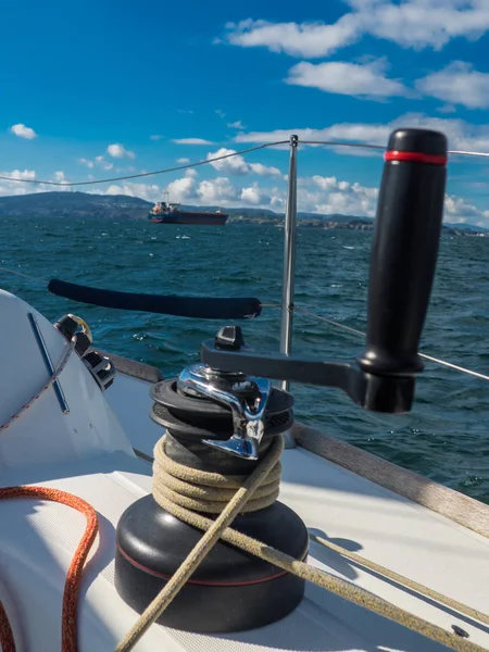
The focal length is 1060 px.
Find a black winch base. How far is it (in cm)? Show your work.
Location: (217, 574)
Edge pixels: (115, 559), (302, 580)
Size in the image = √((302 - 115)² + (580 - 559)²) = 188 px
Physical size ≈ 13.2 cm
Depth = focal length × physical size / size in the image = 1060 × 13.2 / 188 = 74.4 cm
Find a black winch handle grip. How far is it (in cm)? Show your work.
Location: (403, 251)
Edge pixels: (388, 375), (421, 129)
Size in the image = √((421 - 388)² + (375 - 129)²) = 248 px
Physical size ≈ 14.0 cm
Depth = focal length × physical size / size in the image = 1060 × 14.0 / 248 = 59.8 cm
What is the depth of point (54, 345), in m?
1.094
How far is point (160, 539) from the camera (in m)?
0.751
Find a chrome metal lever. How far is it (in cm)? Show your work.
Location: (237, 405)
Edge pixels: (198, 364), (260, 440)
Size in the image = √((260 - 198)² + (440 - 364)²) = 98 px
Physical size ≈ 6.6 cm
Depth = focal length × physical size / size in the image = 1060 × 6.6 / 98 = 71.4 cm
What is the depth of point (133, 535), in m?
0.764
